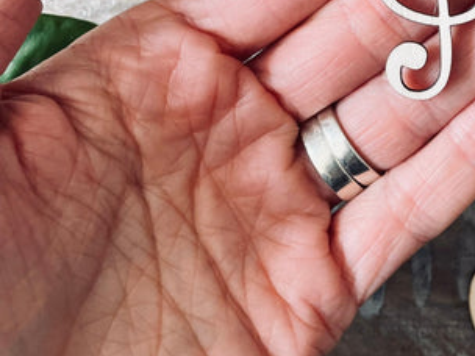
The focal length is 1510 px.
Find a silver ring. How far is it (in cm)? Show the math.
Location: (335, 155)
Opposite edges: (311, 117), (358, 192)
Apparent span = √((358 - 311)² + (192 - 117)²) = 89 px
Physical span ≈ 1.8 cm
Distance from the camera = focal length × physical span / apparent span = 1510 × 1.8 / 89 = 30.5 cm
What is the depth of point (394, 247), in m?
0.31
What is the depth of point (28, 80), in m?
0.29
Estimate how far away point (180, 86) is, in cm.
30.1
